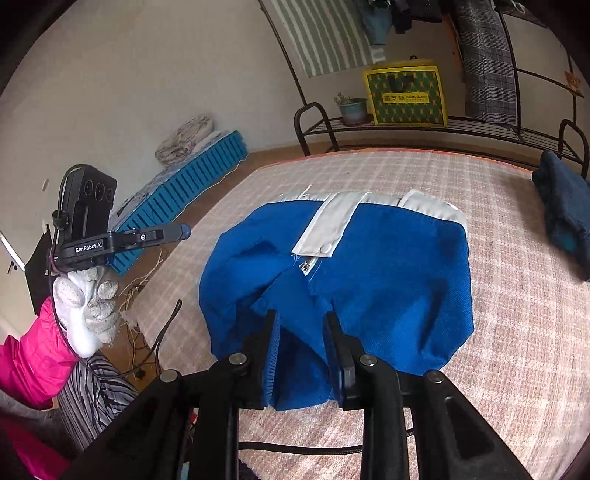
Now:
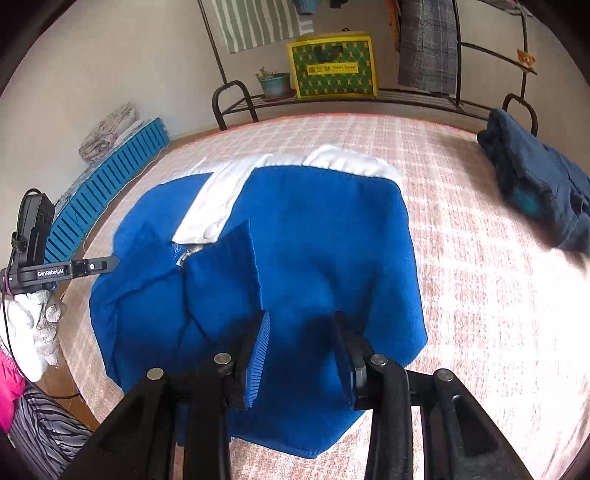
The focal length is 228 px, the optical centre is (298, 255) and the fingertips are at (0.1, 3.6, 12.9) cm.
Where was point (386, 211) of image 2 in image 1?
[454, 248]
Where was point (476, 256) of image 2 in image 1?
[517, 284]
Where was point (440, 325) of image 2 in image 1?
[484, 333]
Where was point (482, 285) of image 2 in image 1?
[518, 307]
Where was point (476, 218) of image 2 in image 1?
[522, 254]
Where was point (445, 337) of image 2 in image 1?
[486, 342]
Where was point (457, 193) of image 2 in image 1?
[509, 232]
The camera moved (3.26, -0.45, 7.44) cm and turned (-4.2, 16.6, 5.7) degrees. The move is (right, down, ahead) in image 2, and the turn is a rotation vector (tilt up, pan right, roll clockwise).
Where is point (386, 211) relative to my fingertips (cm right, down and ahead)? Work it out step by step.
Same point in image 1: (454, 248)
Lens distortion: too large to triangulate
Estimated depth ≈ 14.2 cm
Right of the camera ≈ 5.9 cm
Down from the camera ≈ -2.9 cm
Offset = (right, down, depth) - fingertips = (5.9, -2.9, 14.2) - (0.1, 3.6, 12.9) = (5.8, -6.5, 1.3) cm
Between the fingers? no
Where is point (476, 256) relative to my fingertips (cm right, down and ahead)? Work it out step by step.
Same point in image 1: (517, 284)
Lens distortion: too large to triangulate
Estimated depth ≈ 17.3 cm
Right of the camera ≈ 17.5 cm
Down from the camera ≈ 0.1 cm
Offset = (right, down, depth) - fingertips = (17.5, 0.1, 17.3) - (0.1, 3.6, 12.9) = (17.4, -3.5, 4.4) cm
Between the fingers? no
